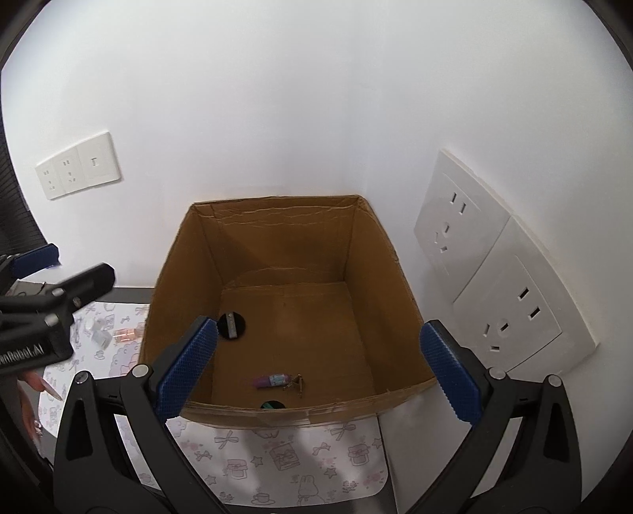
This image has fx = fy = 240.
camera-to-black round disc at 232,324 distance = 402 millimeters.
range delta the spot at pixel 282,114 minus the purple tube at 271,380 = -56 millimeters.
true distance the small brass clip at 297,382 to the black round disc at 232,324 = 154 millimeters.
